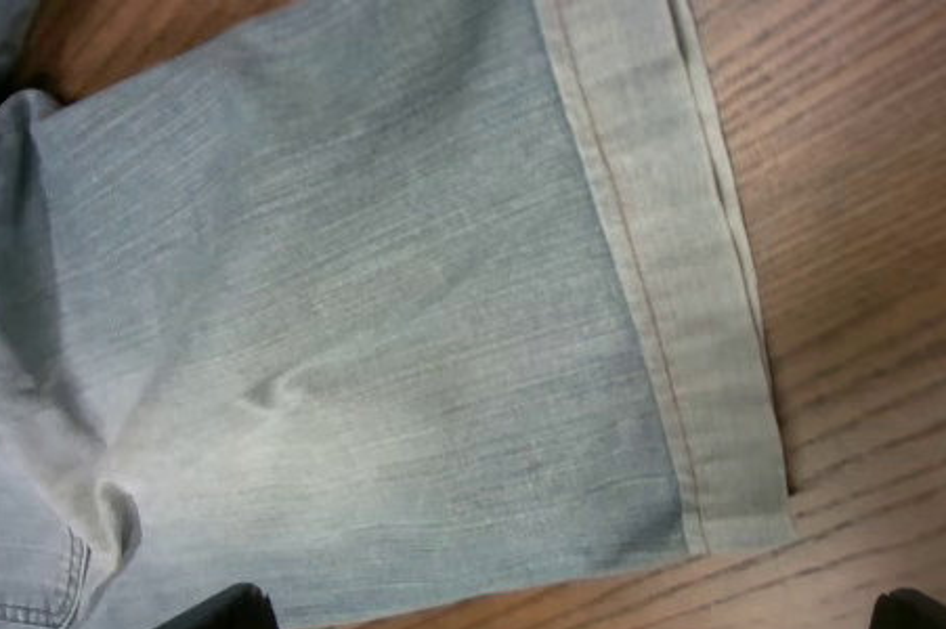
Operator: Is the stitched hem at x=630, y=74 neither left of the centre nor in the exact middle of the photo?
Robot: yes
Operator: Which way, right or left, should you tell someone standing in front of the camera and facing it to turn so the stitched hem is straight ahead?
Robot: left
